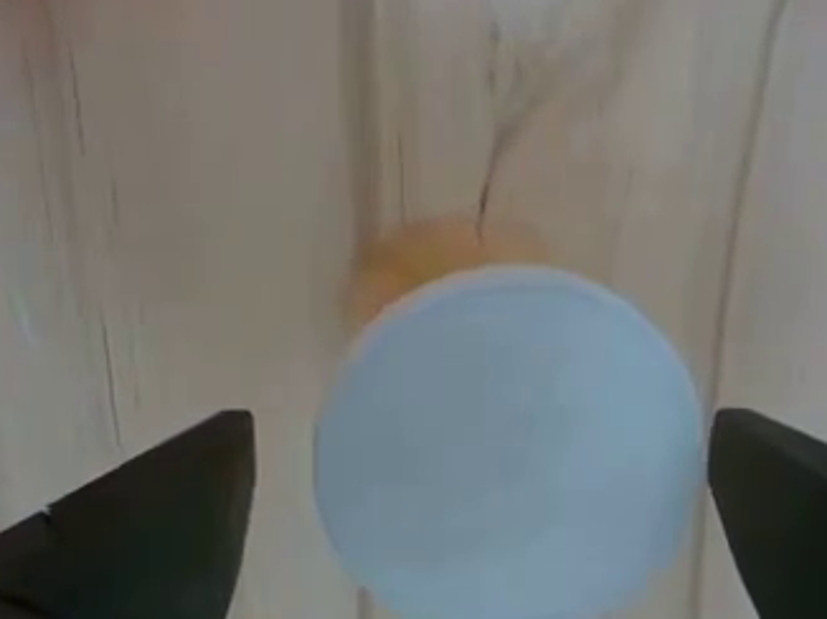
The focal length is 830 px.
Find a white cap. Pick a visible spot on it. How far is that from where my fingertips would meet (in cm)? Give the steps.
Where the fingertips would meet: at (486, 440), depth ≈ 10.9 cm
White cap: at (508, 462), depth ≈ 9.2 cm
Ahead = object depth - fingertip depth = 9.2 - 10.9 = -1.7 cm
Right of the fingertips ≈ 0.1 cm
Down from the fingertips ≈ 0.0 cm
Straight-line distance = √(ahead² + right² + down²) = √((-1.7)² + 0.1² + 0.0²) = 1.7 cm
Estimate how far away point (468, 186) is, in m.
0.152
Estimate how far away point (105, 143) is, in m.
0.146
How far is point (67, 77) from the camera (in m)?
0.143
